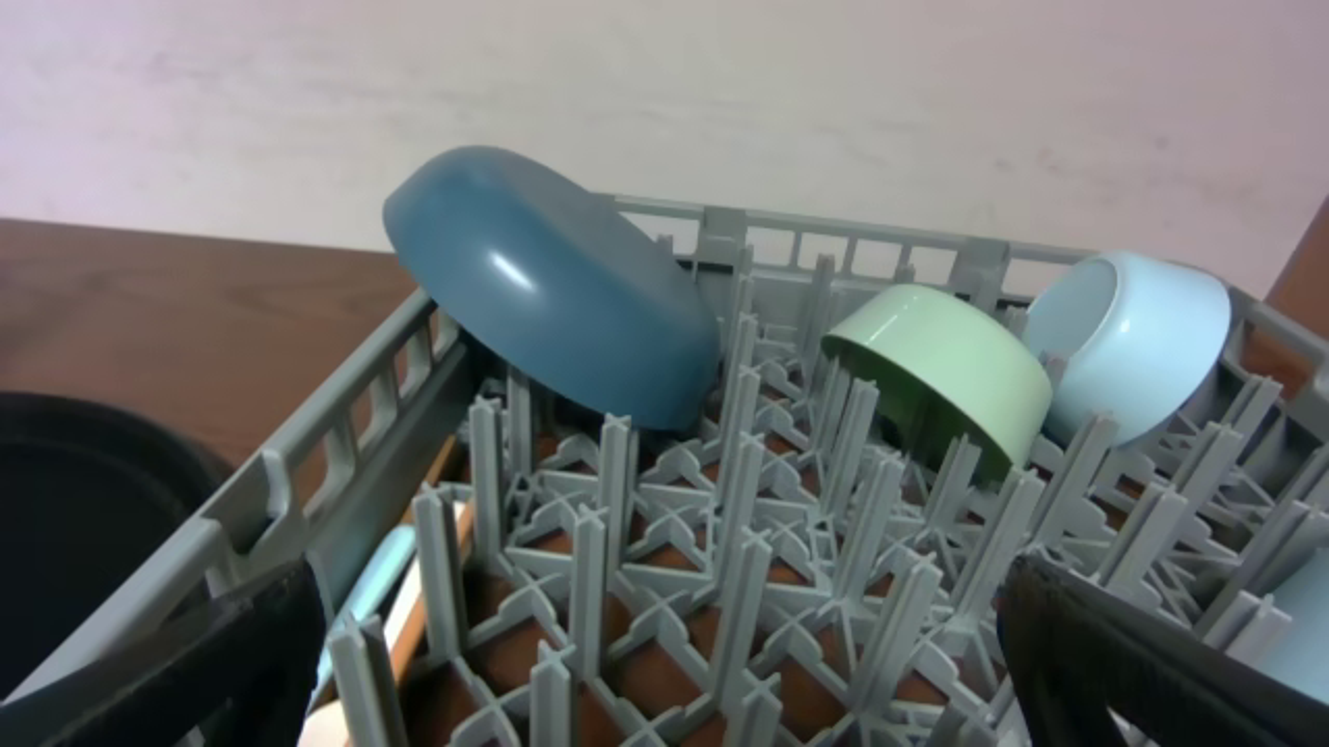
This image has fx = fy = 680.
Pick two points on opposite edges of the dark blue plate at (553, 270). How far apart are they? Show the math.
Actual size ≈ 17.7 cm
Edges: (412, 175), (712, 389)
Size in the image = √((712 − 412)² + (389 − 175)²) = 369 px
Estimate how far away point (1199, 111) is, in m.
0.51
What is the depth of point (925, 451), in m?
0.38
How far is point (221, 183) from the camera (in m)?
0.57
